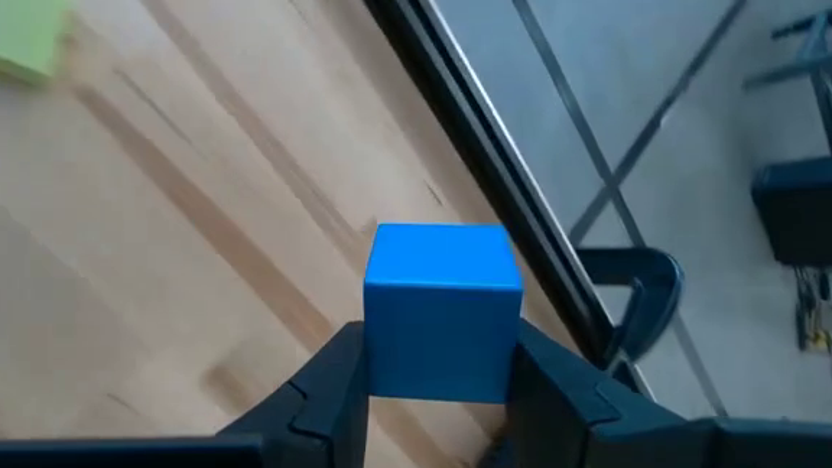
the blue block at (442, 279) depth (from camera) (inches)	3.5
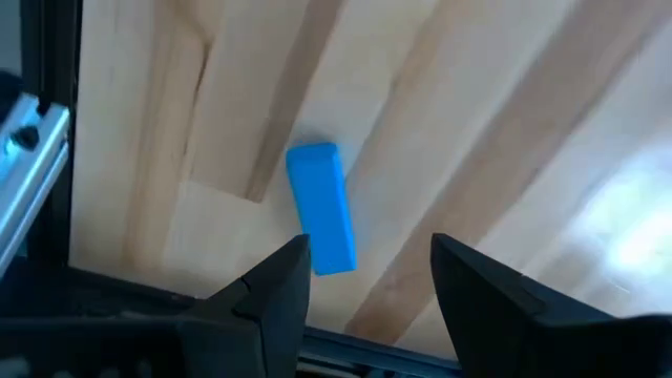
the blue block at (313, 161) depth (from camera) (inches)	6.3
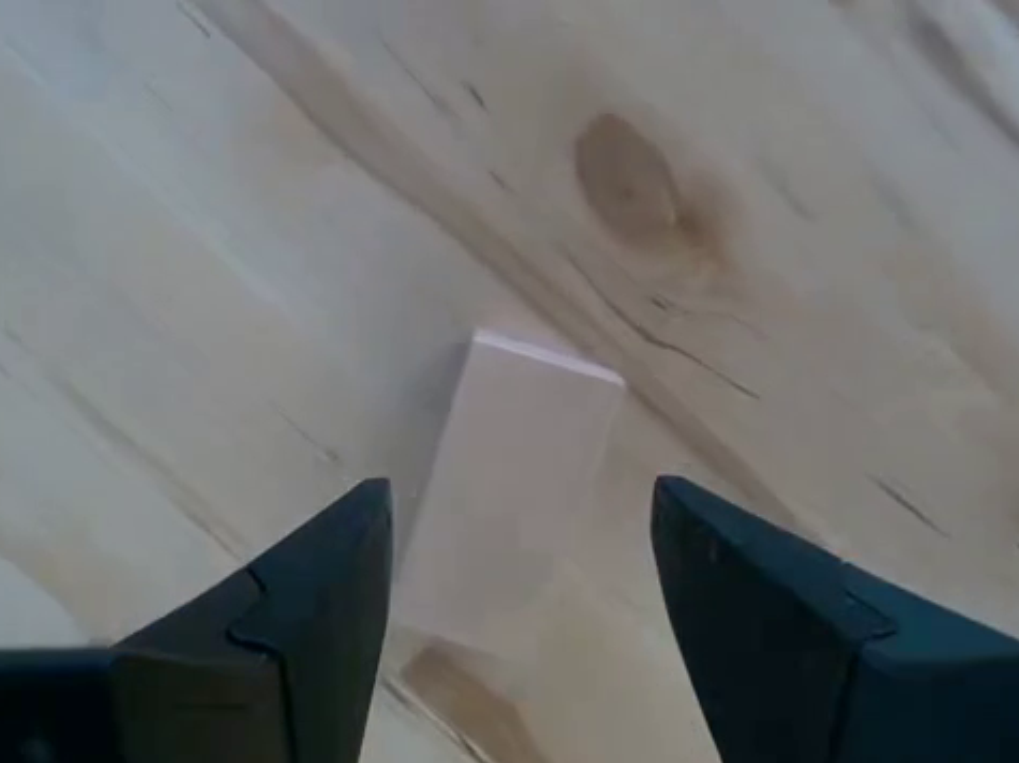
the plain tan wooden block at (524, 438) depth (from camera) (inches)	5.2
